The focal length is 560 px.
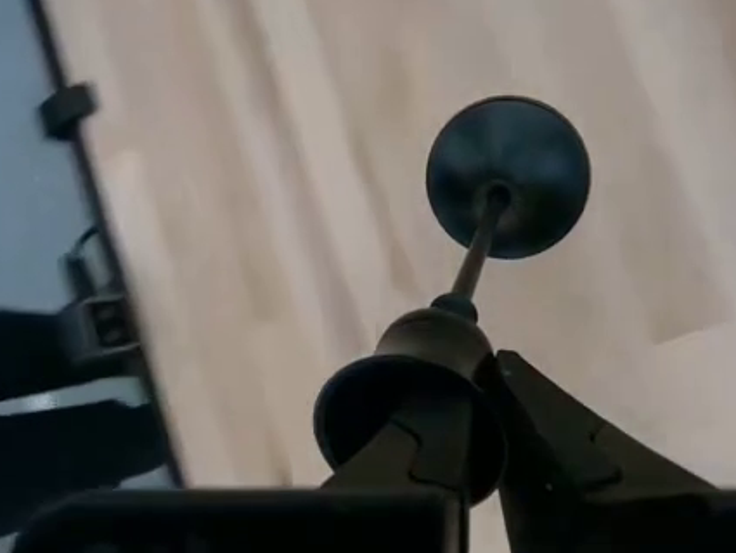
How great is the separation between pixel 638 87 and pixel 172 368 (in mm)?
410

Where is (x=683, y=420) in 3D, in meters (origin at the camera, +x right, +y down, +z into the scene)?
(0.201, 0.092, 0.339)

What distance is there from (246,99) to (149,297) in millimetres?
182

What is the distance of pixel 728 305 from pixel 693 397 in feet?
0.20

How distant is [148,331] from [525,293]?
0.31 meters

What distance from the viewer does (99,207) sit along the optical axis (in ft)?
1.66

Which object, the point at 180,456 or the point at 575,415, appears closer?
the point at 575,415

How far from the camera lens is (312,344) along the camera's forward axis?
43.0cm

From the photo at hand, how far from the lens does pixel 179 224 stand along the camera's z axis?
47.3 cm

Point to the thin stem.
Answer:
(470, 264)

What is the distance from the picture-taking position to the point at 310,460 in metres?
0.43

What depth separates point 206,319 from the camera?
46.5 centimetres

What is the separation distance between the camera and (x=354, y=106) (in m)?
0.42

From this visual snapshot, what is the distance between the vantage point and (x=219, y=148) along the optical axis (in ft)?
1.50

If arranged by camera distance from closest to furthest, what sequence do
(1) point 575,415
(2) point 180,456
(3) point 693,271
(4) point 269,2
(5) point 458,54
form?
(1) point 575,415, (3) point 693,271, (5) point 458,54, (4) point 269,2, (2) point 180,456

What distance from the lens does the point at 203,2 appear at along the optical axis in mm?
462

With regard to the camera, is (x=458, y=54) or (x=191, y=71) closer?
(x=458, y=54)

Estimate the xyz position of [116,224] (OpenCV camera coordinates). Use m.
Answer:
(-0.212, -0.044, 0.497)
